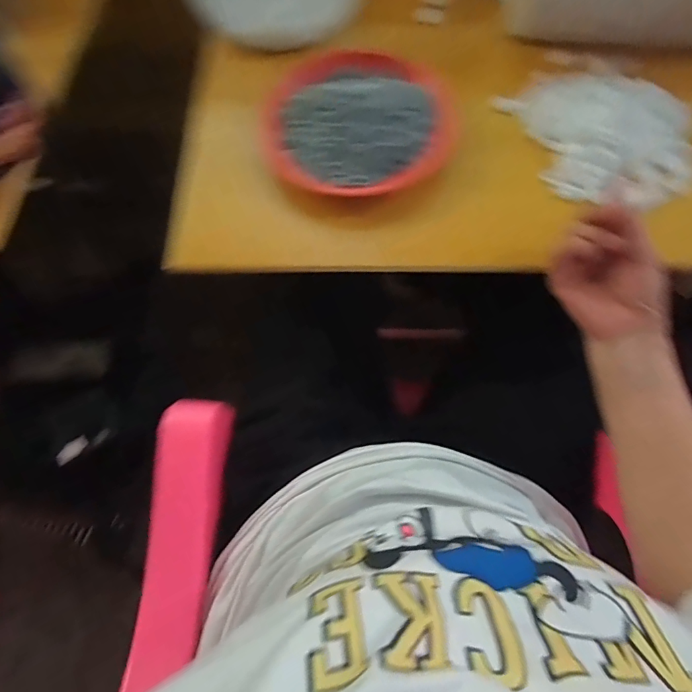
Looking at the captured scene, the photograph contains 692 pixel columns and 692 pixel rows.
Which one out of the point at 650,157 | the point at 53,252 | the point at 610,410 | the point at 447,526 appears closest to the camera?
the point at 447,526

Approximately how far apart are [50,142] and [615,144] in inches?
35.97

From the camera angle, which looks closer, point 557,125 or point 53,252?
point 557,125

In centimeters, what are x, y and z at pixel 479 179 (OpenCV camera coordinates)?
(13.8, -17.2, 46.9)

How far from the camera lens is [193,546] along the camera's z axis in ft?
1.349

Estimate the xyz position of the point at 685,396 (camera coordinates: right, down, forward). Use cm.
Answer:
(27.3, 4.1, 36.4)

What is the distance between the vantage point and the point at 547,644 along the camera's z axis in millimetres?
223

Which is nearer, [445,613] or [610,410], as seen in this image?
[445,613]

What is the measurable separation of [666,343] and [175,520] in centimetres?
44.7

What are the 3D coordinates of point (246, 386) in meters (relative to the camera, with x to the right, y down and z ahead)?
(-0.114, 0.047, 0.522)

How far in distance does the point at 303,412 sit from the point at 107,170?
2.426ft

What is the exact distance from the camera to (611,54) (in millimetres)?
519

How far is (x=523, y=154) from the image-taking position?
18.36 inches

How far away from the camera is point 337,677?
214 millimetres

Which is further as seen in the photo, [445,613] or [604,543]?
[604,543]

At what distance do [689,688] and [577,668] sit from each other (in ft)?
0.164

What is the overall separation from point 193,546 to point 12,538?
68.7 centimetres

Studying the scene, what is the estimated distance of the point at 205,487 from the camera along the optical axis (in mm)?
424

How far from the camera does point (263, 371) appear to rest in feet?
1.745

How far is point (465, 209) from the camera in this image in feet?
1.589

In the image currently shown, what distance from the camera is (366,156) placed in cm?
45.4

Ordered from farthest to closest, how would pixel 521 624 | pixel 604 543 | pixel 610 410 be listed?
pixel 604 543, pixel 610 410, pixel 521 624

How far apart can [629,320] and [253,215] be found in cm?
37.0
